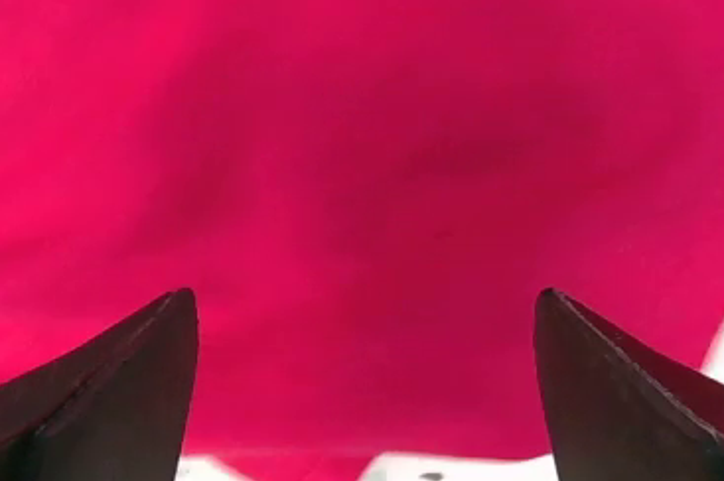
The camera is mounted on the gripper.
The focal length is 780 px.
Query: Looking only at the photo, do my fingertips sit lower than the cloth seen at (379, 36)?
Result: Yes.
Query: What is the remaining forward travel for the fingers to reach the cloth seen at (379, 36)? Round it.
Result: That'd be 0.06 m.
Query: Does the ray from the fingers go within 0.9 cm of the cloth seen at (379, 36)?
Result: no
